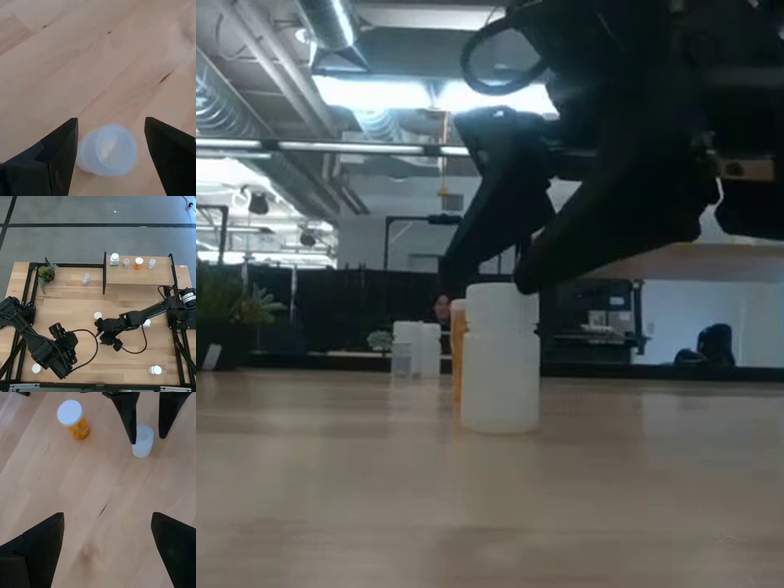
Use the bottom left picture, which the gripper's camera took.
What's the approach distance from the fingertips to the white cap seen at (73, 419)? Use centimetres. Round it. 22
need to line up on the white cap seen at (73, 419), how much each way
Use centimetres. Round it. Use signs: + is right and down. (-4, -7)
